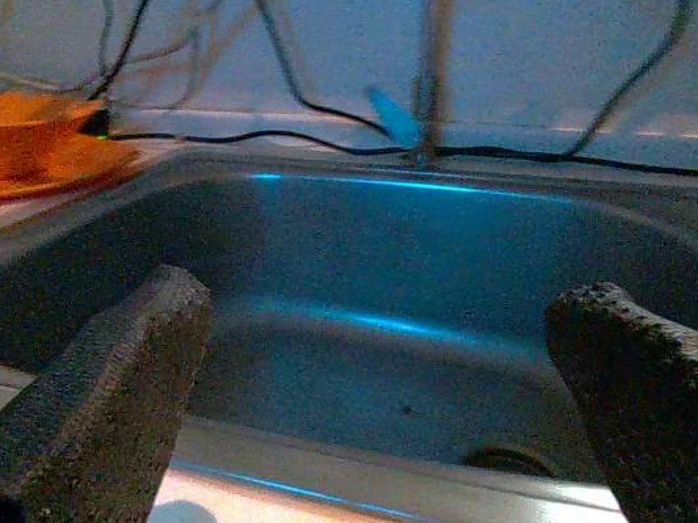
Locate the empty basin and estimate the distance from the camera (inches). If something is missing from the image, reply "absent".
[424, 307], 20.3 inches
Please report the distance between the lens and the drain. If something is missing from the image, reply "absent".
about 16.3 inches
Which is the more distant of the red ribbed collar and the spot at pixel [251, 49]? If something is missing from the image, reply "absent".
absent
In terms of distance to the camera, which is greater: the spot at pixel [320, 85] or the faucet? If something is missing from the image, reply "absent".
the spot at pixel [320, 85]
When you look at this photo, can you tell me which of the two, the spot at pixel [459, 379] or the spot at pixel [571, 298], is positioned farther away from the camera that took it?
the spot at pixel [459, 379]
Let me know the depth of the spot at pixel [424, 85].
about 19.3 inches
